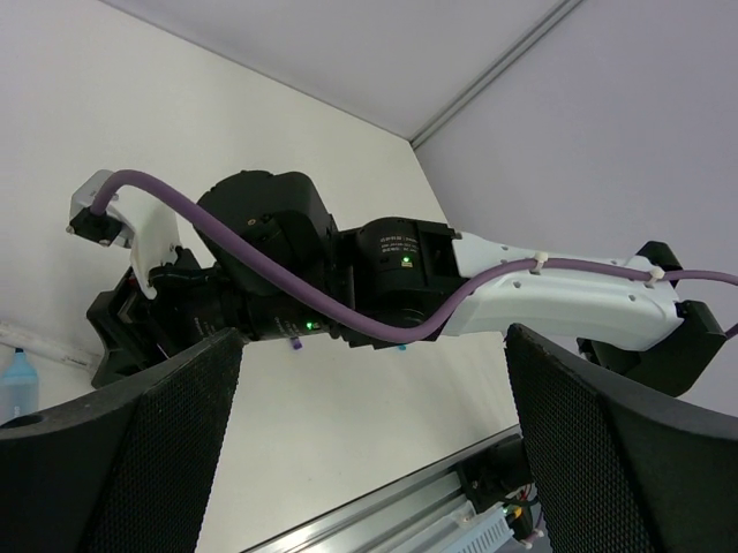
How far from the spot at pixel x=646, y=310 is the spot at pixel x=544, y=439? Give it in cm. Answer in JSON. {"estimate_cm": 25.9}
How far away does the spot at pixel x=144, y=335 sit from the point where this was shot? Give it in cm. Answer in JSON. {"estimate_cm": 30.5}
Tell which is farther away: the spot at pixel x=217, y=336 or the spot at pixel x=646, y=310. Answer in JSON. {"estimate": "spot at pixel x=646, y=310"}
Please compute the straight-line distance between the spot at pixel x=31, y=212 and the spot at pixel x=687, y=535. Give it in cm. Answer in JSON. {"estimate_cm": 50.2}
